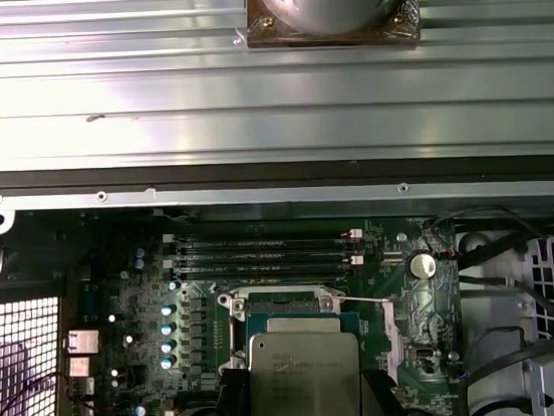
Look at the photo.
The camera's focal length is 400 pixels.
<question>Who's closer to the camera, the cpu at (304,383) or point (375,53)?</question>
<answer>cpu at (304,383)</answer>
<question>Report the depth value at point (525,98). I need it in inches. A rough figure will do. Just the number.</question>
<answer>14</answer>
<question>Tell me: point (375,266) or point (409,200), which is nearer the camera?</question>
<answer>point (409,200)</answer>
<question>What's the range from the camera to point (431,329)? I need it in inches. A rough figure will do. Just the number.</question>
<answer>12</answer>
<question>Can you tell how far point (162,255) is from the camera? I need it in inches. A rough figure will do. Just the number.</question>
<answer>13</answer>
<question>Can you tell how far point (402,371) is from the camera? I need it in inches. A rough figure will do. Just the number.</question>
<answer>12</answer>
